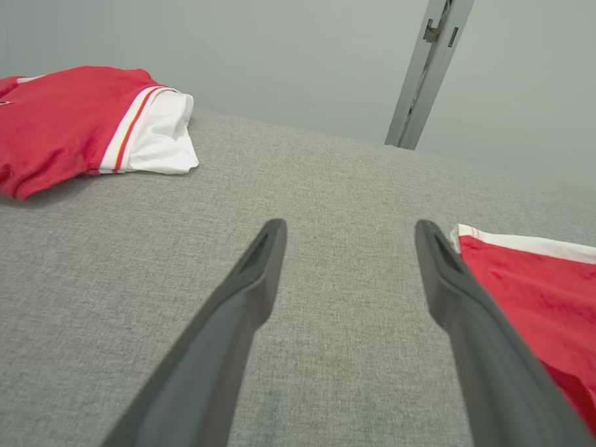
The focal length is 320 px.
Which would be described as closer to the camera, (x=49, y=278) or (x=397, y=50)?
(x=49, y=278)

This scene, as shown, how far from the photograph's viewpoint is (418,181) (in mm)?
329

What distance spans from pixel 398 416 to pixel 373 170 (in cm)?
23.8

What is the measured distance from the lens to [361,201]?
28.1 cm

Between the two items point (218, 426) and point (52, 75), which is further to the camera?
point (52, 75)

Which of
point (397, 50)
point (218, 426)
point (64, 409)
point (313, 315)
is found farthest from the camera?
point (397, 50)

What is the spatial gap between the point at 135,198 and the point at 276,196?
10.3 cm

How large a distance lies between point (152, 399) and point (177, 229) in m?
0.182

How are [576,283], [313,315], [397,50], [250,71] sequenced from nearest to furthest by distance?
[313,315]
[576,283]
[397,50]
[250,71]

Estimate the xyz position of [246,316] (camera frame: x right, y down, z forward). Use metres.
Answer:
(-0.012, 0.022, 0.077)

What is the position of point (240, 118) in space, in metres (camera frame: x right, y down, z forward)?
(-0.070, -0.131, 0.406)

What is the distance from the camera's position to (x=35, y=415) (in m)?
0.145

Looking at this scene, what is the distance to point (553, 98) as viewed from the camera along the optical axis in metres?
0.605

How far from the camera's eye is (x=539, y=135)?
0.658 meters

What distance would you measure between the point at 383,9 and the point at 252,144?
42.0cm

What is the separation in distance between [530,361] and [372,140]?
0.692 m

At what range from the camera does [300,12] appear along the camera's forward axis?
56.3cm

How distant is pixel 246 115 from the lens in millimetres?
691

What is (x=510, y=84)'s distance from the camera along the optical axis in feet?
1.965

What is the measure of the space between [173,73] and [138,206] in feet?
1.697

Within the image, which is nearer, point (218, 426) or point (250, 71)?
point (218, 426)

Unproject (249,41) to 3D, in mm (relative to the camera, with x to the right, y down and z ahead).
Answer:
(-91, -344, 603)

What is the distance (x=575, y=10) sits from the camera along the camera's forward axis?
19.84 inches
